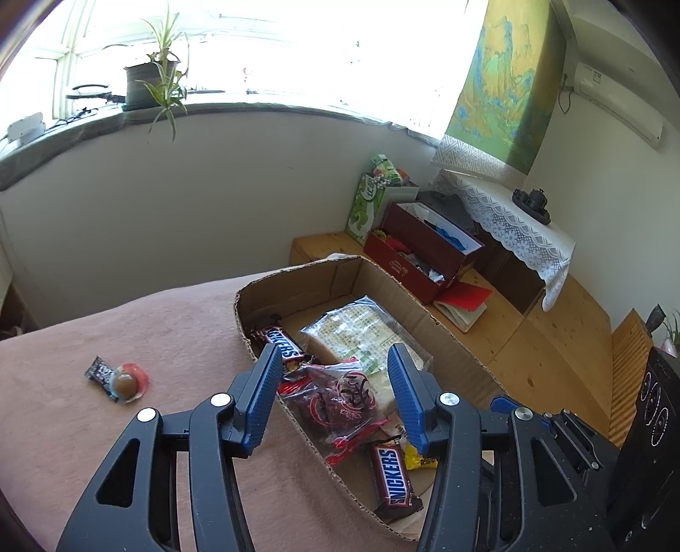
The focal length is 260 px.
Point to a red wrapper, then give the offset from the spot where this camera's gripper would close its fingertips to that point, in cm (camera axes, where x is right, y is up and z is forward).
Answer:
[127, 380], offset (-19.4, -5.6, 4.3)

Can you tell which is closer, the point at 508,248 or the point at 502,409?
the point at 502,409

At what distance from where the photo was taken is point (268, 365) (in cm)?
9.8

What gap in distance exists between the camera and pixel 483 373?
21.7 cm

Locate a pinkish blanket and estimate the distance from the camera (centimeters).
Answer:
[127, 331], 22.0 centimeters

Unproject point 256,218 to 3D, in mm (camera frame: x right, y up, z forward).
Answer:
(-229, 186, 725)

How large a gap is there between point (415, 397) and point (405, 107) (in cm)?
204.7

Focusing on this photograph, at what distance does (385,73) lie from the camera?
1.279 metres

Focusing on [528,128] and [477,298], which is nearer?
[477,298]

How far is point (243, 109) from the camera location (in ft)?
1.610

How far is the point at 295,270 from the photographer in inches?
10.53

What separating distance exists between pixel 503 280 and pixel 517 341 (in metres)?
0.591

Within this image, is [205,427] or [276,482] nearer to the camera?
[205,427]

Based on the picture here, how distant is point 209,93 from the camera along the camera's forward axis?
873mm

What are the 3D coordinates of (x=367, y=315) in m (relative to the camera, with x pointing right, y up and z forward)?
(0.032, -0.033, 0.259)

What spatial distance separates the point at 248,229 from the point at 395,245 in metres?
0.466

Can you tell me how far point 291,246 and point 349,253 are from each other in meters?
0.199

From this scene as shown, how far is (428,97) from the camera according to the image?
1.542m

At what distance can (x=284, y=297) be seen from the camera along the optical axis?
278mm

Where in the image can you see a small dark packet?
[97,369]
